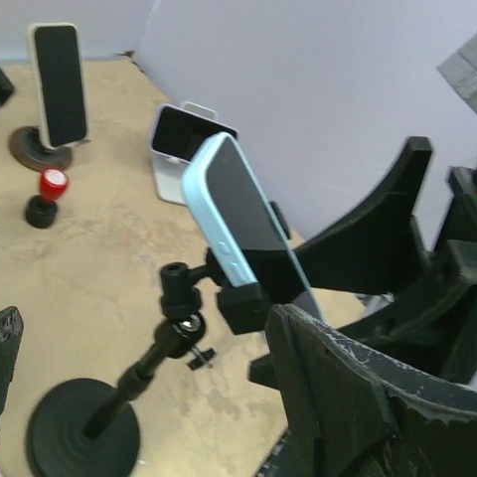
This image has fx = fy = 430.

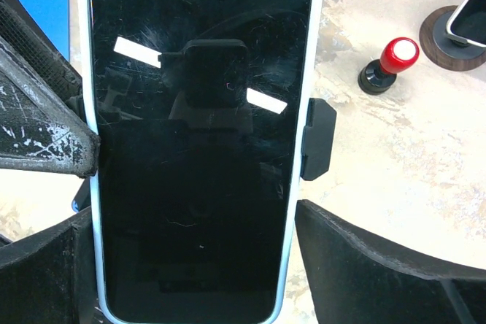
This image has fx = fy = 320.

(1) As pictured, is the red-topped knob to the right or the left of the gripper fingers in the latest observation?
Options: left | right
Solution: right
